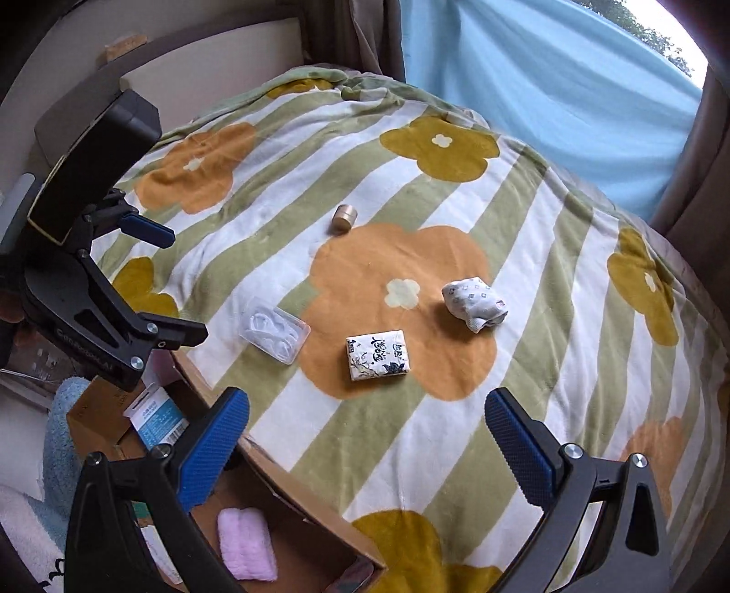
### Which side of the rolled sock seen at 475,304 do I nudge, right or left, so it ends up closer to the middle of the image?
right

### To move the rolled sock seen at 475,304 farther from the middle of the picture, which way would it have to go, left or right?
right

